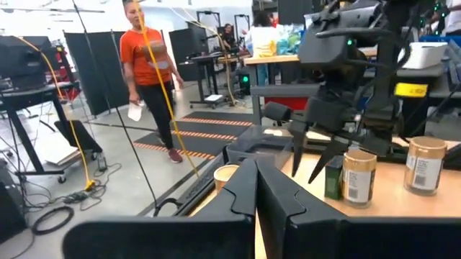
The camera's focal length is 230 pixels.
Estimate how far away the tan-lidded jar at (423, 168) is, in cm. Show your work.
Real span ≈ 12.3 cm
Opposite edges: (419, 194), (430, 136)
Span in the image = √((430 - 419)² + (194 - 136)²) = 59 px
Depth = focal length · real span / span in the image = 230 · 12.3 / 59 = 47.9 cm
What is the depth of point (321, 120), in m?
0.337
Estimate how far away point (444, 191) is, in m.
0.483
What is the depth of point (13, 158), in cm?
267.1
